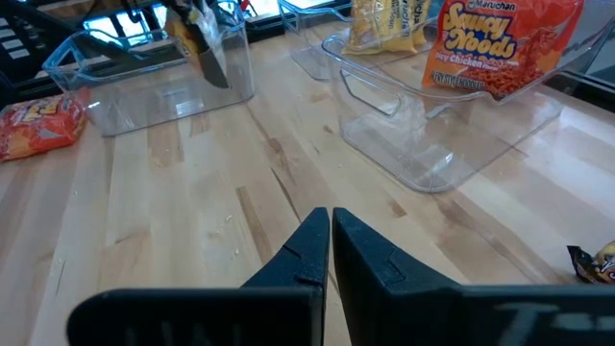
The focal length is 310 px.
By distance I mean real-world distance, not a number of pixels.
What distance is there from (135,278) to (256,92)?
0.318 meters

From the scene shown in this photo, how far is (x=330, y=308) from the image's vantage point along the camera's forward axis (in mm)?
226

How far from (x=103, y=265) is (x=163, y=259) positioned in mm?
56

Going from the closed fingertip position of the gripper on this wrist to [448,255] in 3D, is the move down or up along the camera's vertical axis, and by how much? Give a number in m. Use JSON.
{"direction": "down", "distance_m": 0.046}

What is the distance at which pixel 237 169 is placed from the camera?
353 millimetres

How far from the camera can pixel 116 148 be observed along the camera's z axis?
420mm

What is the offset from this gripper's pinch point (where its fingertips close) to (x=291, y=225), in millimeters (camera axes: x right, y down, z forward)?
(-24, 29, 176)

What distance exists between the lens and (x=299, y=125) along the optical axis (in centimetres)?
40.3

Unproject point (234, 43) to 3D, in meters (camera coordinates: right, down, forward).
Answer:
(-0.097, -0.176, 0.424)

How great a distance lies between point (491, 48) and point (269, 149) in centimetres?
27.9

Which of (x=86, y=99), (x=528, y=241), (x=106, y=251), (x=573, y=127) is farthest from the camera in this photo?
(x=86, y=99)

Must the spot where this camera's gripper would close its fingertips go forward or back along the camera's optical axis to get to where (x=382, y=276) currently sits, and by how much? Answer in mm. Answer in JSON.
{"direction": "back", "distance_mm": 47}

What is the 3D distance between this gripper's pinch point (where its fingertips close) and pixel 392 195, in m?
0.200

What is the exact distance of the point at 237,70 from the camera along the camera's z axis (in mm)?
444

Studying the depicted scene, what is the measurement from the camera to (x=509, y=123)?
349mm

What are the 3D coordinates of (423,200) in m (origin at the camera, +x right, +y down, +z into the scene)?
(0.108, 0.025, 0.287)

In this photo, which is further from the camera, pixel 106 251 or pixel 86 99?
pixel 86 99

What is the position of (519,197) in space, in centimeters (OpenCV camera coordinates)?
(18.9, 2.2, 27.5)

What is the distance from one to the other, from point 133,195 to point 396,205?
28.0 centimetres

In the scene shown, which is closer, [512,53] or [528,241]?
[528,241]

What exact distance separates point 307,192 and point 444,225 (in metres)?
0.129

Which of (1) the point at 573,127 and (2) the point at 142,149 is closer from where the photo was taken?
(1) the point at 573,127

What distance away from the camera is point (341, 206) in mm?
295

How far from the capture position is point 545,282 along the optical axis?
0.717 ft

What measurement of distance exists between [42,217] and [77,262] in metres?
0.097

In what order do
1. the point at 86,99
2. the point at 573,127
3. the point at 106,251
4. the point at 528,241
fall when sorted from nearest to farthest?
the point at 528,241 < the point at 106,251 < the point at 573,127 < the point at 86,99

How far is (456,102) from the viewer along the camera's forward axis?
10.93 inches
